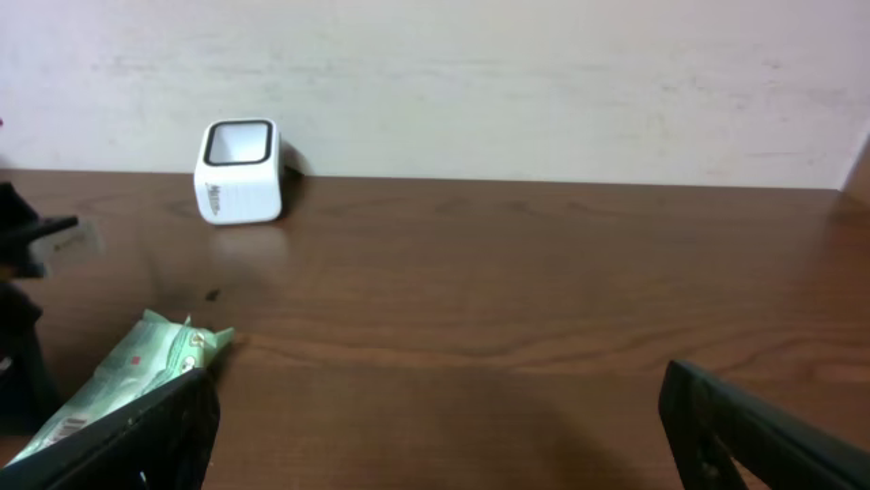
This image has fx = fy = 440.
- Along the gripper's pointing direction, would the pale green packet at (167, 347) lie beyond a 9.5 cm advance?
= Yes
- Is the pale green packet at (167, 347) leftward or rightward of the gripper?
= left
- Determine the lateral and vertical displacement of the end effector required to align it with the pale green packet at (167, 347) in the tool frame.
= 17.7 cm left, 11.4 cm down
